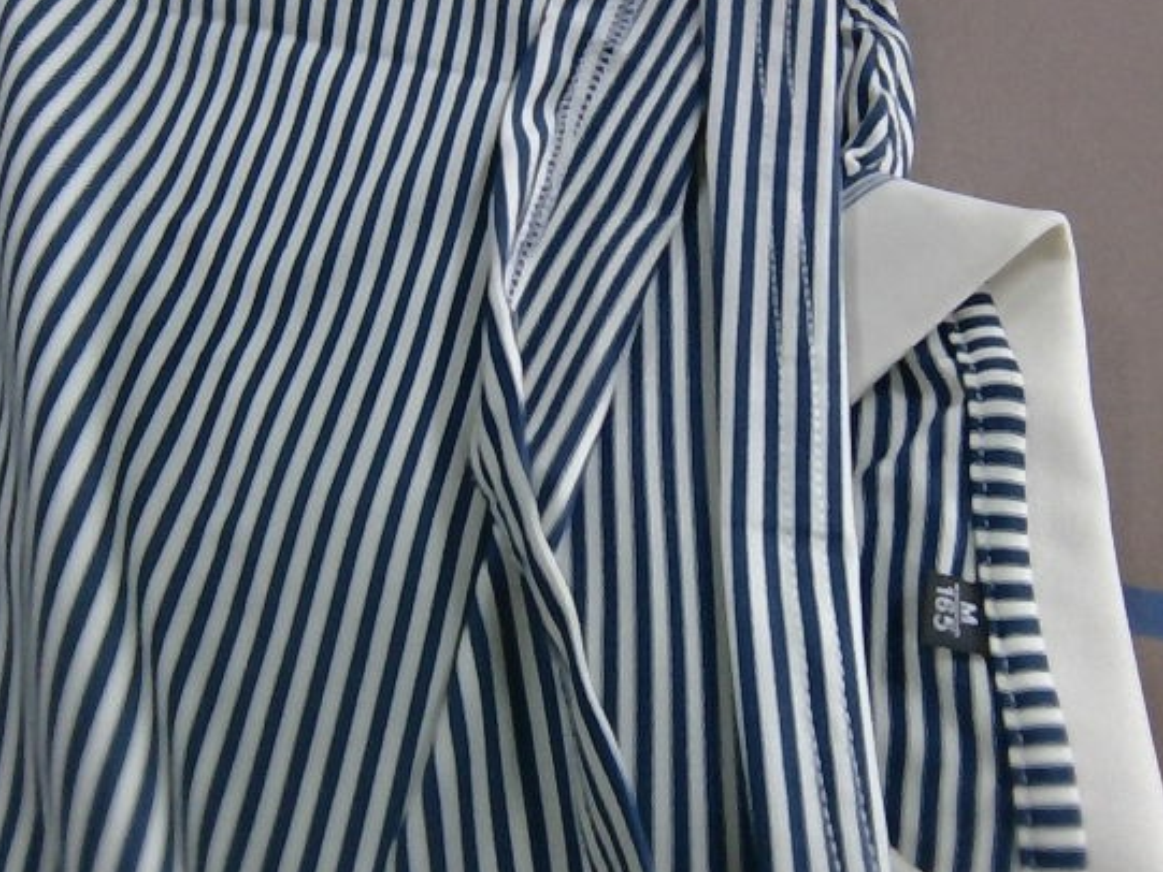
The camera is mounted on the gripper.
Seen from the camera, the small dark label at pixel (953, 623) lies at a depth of 186 mm.
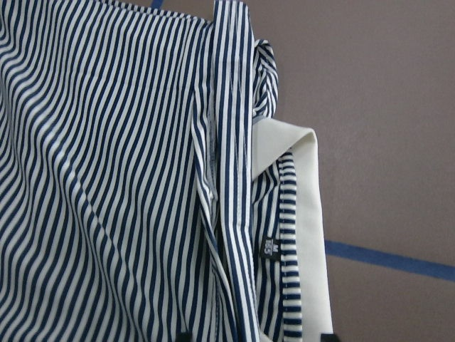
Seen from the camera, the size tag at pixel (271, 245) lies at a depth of 211 mm.
